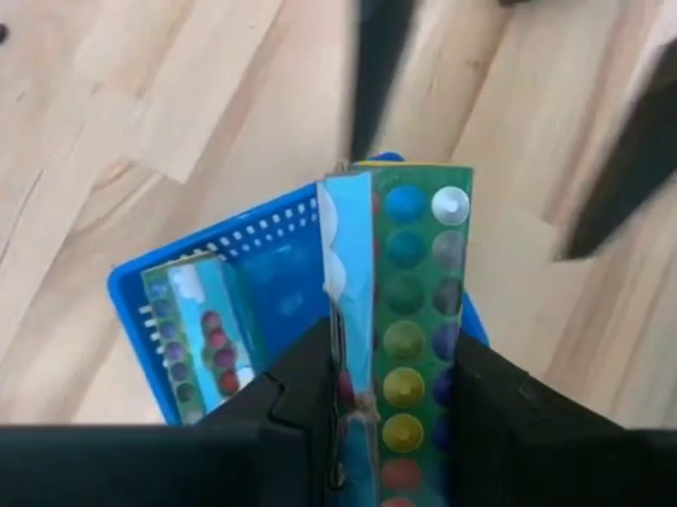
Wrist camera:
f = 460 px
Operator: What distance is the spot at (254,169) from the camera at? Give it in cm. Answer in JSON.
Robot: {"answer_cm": 27.6}
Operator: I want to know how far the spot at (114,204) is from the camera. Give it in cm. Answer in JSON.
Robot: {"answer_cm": 26.6}
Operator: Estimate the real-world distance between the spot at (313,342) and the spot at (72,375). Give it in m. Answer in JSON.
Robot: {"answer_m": 0.227}
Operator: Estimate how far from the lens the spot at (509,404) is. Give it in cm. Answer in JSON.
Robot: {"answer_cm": 6.4}
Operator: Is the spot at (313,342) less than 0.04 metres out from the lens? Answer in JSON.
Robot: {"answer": false}
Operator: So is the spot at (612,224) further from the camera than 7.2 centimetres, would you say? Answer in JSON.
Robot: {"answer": true}
